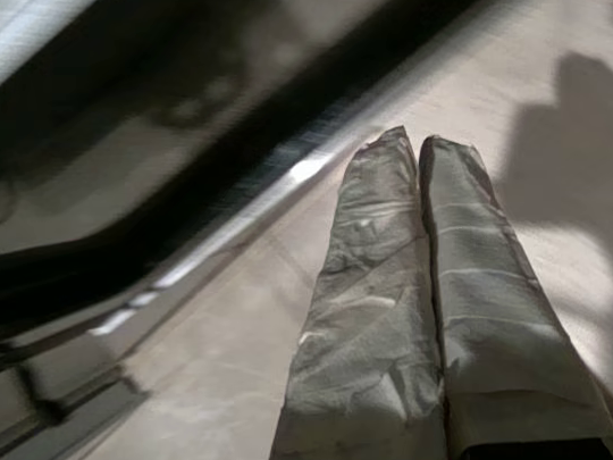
Along the camera's viewing axis, point x=603, y=132 is 34 centimeters out.
In camera coordinates, point x=599, y=244 has a depth of 35 centimeters.
Looking through the camera, point x=400, y=193 is about 11 centimeters away.
The distance from point x=153, y=368 to point x=400, y=193 is 128 centimeters.
